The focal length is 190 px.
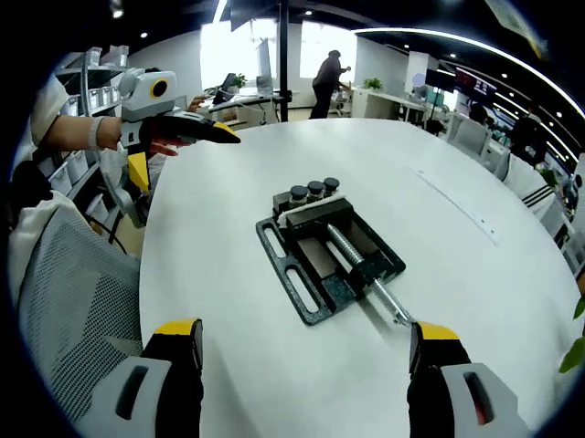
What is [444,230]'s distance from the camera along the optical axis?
260mm

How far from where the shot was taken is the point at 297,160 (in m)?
0.402

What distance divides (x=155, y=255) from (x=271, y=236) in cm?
17.1

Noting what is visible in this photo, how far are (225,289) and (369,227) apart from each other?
7.66 inches

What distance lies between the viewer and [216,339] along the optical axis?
15.1cm

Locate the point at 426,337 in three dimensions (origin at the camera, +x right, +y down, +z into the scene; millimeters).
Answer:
(90, 76, 103)

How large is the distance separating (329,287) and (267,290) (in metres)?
0.065

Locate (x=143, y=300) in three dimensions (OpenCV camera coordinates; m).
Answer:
(-0.193, 0.085, 0.167)

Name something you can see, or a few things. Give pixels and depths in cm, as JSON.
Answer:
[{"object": "vials", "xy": [311, 193], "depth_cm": 21.9}]

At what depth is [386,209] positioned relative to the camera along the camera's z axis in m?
0.291

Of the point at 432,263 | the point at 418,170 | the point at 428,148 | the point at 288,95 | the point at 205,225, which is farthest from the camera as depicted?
the point at 288,95

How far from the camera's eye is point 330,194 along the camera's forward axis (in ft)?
0.746

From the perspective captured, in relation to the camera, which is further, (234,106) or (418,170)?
(234,106)

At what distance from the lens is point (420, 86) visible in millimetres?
2587

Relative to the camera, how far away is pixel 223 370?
13.1cm

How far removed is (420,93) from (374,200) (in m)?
4.144

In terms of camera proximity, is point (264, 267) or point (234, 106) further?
point (234, 106)

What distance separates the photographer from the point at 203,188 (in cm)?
32.7
